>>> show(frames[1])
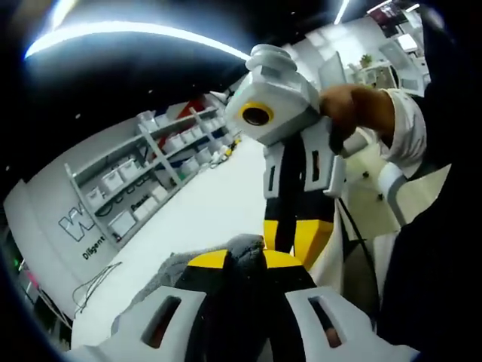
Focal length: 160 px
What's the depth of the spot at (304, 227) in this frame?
approx. 11.2 cm
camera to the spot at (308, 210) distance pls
approx. 11.2 cm
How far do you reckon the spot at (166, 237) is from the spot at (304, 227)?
approx. 46.4 cm
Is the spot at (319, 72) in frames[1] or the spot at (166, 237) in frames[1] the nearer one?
the spot at (166, 237) in frames[1]
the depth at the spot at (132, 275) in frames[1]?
approx. 32.8 cm
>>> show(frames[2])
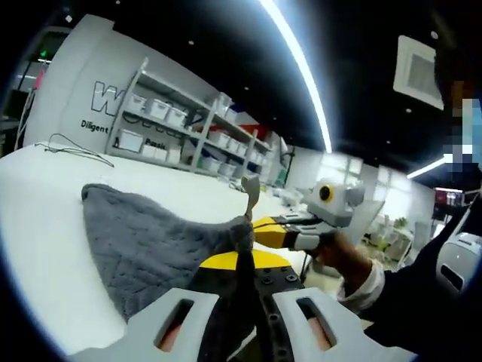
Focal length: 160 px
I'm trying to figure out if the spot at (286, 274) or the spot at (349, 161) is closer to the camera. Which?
the spot at (286, 274)
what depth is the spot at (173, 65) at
approx. 227.7 cm
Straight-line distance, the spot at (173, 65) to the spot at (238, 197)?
approx. 299.1 cm
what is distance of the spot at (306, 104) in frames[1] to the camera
approx. 10.7 cm
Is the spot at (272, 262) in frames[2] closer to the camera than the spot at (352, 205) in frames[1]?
yep
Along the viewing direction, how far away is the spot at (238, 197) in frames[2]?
approx. 93.9 cm
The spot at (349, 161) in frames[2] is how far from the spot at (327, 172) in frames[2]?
approx. 99.0 cm
